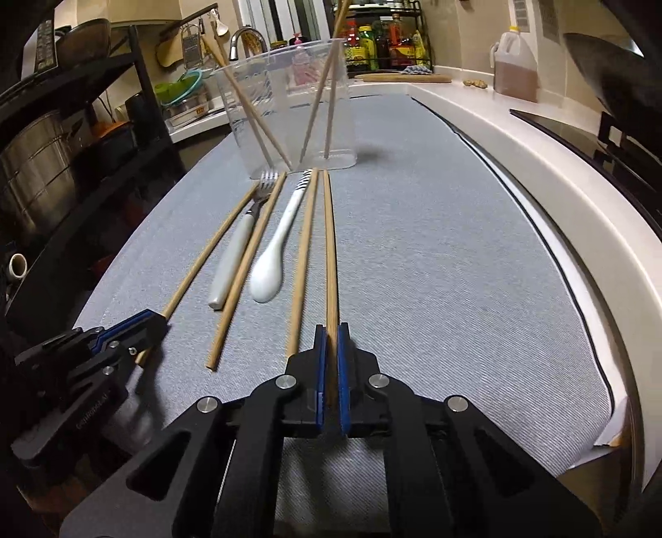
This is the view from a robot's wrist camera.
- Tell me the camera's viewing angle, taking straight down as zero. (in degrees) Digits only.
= 44
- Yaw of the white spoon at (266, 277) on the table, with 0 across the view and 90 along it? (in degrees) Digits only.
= 81
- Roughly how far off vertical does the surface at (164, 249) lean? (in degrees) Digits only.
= 90
